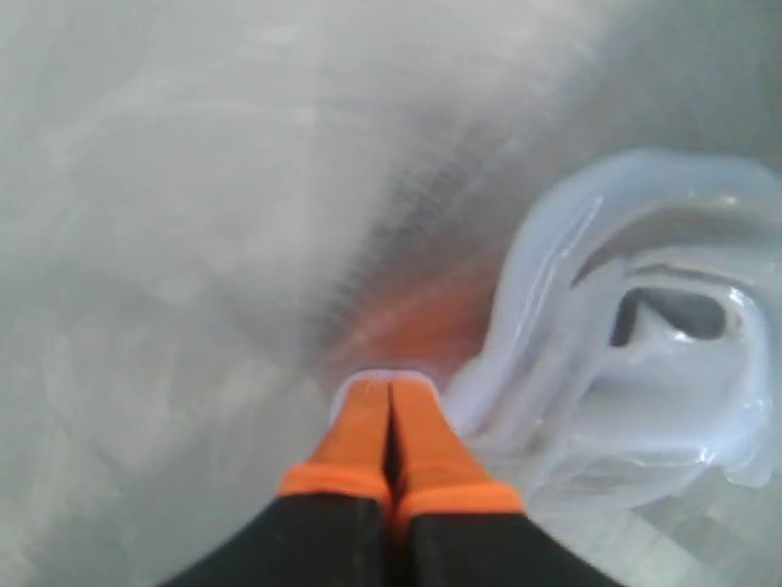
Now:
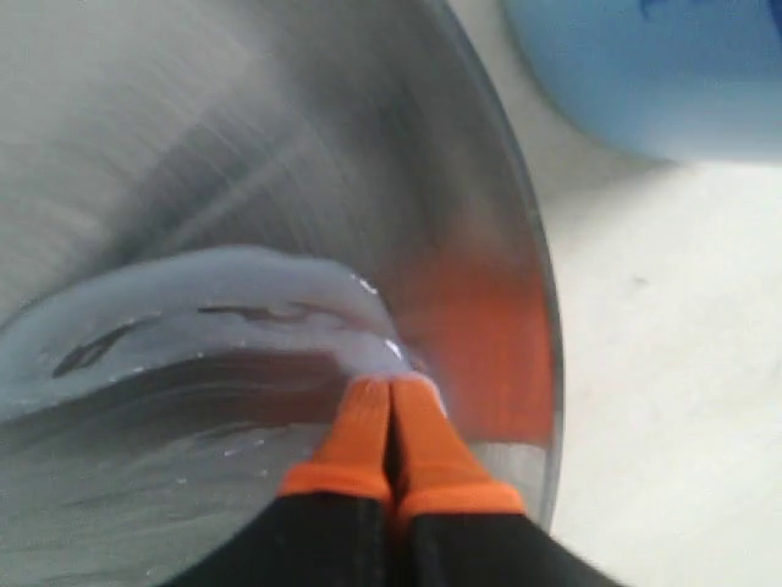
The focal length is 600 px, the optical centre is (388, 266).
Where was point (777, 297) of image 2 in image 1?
out of view
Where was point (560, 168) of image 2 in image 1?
out of view
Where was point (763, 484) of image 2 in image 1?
out of view
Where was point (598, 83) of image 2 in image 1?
out of view
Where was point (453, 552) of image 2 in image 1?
on the gripper
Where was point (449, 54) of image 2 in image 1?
out of view
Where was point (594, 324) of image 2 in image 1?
out of view
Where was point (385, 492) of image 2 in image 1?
on the gripper
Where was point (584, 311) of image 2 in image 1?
out of view
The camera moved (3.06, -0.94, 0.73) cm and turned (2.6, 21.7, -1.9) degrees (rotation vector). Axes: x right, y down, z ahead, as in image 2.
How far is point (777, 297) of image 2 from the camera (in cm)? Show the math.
In image 1: out of view, so can't triangulate
Estimated depth ≈ 14.5 cm
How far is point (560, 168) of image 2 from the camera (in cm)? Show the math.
In image 1: out of view, so can't triangulate
Estimated depth ≈ 12.0 cm
